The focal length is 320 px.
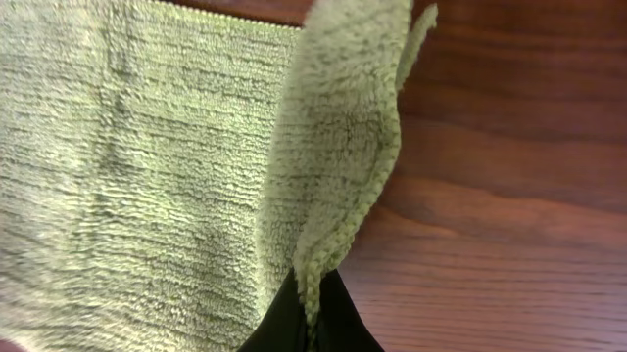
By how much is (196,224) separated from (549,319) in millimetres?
170

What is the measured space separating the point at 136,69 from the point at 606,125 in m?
0.196

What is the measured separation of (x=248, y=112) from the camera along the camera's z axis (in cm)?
13.4

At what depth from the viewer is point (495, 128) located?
13.3 centimetres

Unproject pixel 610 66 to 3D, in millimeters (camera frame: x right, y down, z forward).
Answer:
(121, -43, 127)

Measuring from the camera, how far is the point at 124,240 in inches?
5.73

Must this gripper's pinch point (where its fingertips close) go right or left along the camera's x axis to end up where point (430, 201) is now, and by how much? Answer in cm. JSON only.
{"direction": "right", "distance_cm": 5.3}

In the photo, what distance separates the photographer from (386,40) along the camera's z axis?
119 mm

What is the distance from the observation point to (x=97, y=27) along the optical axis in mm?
129

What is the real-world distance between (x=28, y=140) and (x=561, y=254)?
0.243 m

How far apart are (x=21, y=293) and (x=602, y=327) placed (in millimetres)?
278

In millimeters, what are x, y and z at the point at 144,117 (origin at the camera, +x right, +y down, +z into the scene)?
(-70, -24, 134)

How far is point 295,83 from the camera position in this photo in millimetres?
129

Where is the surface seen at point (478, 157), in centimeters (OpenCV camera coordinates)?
(7.2, -0.7, 13.5)

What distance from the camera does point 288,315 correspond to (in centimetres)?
6.4

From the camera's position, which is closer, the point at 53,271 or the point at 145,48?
the point at 145,48

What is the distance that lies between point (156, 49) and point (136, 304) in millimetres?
117

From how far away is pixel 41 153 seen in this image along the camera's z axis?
0.456ft

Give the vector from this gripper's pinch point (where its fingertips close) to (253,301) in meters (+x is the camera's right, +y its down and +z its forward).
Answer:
(-0.025, 0.022, 0.047)

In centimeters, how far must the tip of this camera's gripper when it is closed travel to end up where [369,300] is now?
6.6

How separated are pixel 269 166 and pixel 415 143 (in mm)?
63

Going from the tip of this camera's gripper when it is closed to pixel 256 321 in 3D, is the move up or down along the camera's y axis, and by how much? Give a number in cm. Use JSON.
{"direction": "down", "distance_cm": 3.2}

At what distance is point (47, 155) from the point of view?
5.47 inches

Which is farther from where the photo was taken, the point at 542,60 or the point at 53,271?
the point at 53,271
